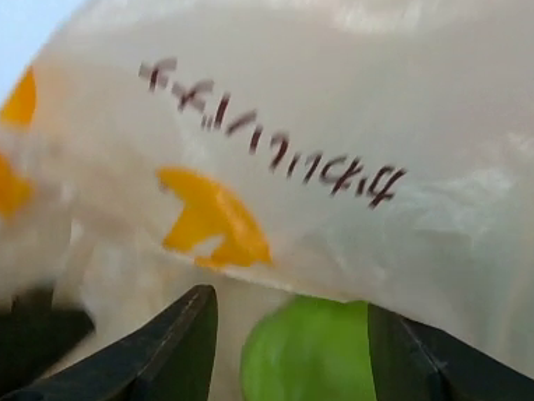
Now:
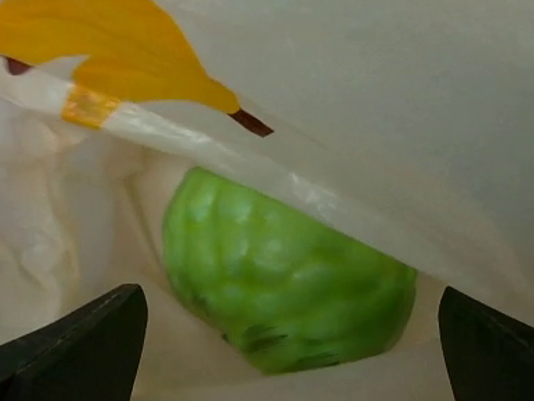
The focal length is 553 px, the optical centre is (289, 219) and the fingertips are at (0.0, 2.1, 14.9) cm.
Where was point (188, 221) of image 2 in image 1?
[264, 362]
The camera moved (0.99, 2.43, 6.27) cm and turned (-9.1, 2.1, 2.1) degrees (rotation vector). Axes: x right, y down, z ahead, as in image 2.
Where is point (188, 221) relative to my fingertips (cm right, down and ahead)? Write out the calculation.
In image 1: (264, 362)
Lens distortion: small
With the camera's turn undone = (264, 362) rotated by (9.1, -2.1, -2.1) degrees = (248, 273)
Parallax in x = 248 - 188 = 60 px
Pixels from centre = 248 - 289 = -41 px
Depth = (focal length * move right - pixels from centre * move ahead) / parallax = (553 * 0.99 - (-41) * 6.27) / 60 = (547.47 - (-257.07)) / 60 = 804.54 / 60 = 13.4 cm
Right of the camera = (x - centre x) * depth / focal length = (188 - 289) * 13.4 / 553 = -2.4 cm
Down from the camera = (y - centre y) * depth / focal length = (221 - 219) * 13.4 / 553 = 0.0 cm
Offset = (right, down, depth) - fingertips = (-2.4, 0.0, 13.4) - (0.0, 2.1, 14.9) = (-2.4, -2.1, -1.5) cm
Between the fingers? no
